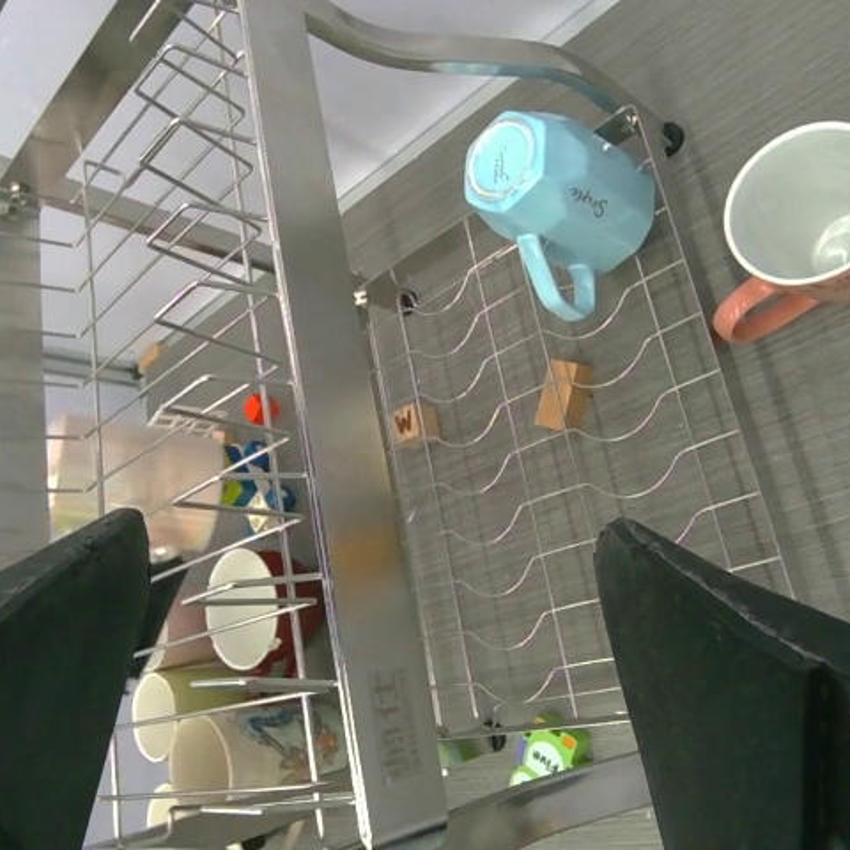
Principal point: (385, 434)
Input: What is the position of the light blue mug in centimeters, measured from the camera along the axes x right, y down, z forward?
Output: [9.9, -13.9, 43.7]
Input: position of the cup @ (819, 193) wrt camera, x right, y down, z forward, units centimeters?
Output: [24.2, -13.4, 42.4]
